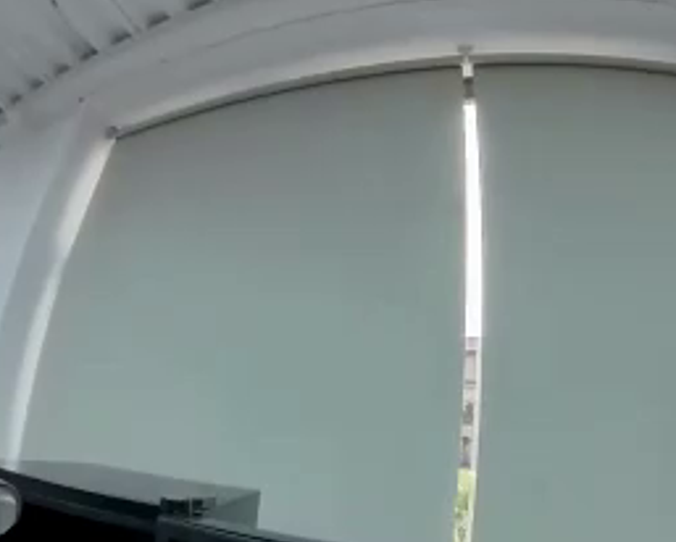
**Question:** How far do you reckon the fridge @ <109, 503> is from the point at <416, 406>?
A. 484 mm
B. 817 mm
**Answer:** B.

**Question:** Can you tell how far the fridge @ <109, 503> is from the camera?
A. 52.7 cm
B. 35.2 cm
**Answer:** B.

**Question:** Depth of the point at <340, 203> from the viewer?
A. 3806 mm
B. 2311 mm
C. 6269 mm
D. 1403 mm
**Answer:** D.

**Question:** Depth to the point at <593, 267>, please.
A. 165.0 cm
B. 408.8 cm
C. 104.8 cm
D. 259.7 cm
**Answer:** C.

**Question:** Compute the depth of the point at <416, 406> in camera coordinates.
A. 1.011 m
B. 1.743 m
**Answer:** A.

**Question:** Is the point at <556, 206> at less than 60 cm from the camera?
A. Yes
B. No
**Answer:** B.

